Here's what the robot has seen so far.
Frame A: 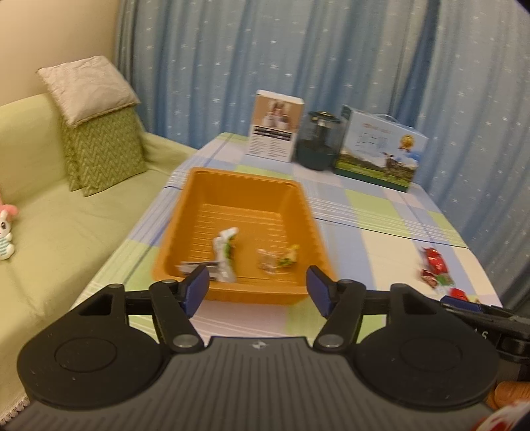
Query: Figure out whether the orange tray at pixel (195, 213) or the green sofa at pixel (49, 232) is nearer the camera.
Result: the orange tray
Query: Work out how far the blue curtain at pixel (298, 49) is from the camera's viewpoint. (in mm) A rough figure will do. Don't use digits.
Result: eight hundred twenty-nine millimetres
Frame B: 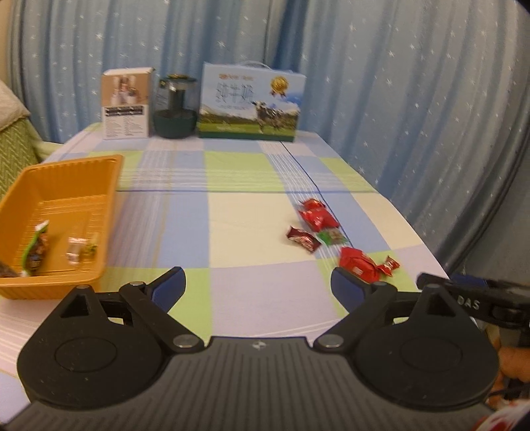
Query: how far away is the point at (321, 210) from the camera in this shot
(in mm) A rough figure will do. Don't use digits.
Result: three hundred ninety-one millimetres
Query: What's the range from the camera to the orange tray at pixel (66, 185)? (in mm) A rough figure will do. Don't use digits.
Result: three hundred thirty-seven millimetres
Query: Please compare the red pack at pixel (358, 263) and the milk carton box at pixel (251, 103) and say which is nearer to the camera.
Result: the red pack
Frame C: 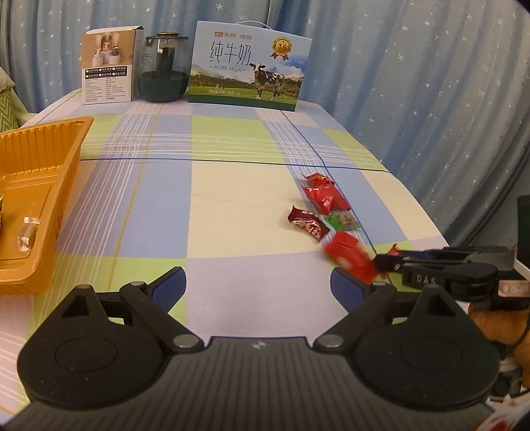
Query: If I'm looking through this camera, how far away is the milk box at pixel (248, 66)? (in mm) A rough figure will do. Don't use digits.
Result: five hundred four millimetres
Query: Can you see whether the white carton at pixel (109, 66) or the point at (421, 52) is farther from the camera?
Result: the point at (421, 52)
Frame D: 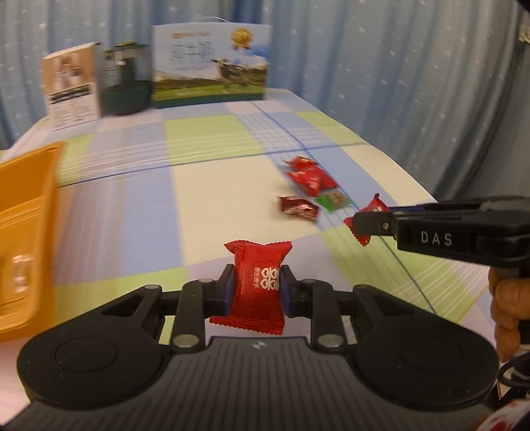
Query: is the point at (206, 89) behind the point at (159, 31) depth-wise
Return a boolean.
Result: true
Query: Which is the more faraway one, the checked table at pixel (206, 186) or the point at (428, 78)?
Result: the point at (428, 78)
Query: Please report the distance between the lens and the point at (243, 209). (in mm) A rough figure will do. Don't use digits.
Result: two hundred eighty-one millimetres
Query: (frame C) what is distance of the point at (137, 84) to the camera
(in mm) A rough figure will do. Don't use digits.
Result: four hundred ninety-seven millimetres
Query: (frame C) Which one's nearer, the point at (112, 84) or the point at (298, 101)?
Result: the point at (112, 84)
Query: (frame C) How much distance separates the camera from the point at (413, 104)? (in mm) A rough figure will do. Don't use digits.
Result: seven hundred twenty-nine millimetres
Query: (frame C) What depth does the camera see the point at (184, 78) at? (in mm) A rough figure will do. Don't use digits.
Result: four hundred ninety-four millimetres
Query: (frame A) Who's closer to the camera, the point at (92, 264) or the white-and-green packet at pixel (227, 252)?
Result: the white-and-green packet at pixel (227, 252)
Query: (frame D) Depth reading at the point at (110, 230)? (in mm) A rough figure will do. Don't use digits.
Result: two hundred thirty-five millimetres
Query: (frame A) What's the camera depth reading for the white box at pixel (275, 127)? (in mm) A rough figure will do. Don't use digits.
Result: six hundred seventy millimetres
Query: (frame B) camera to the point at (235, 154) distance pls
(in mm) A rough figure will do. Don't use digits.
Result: five hundred seventy-six millimetres
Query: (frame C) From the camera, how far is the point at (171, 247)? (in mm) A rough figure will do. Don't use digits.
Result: two hundred twenty-nine millimetres
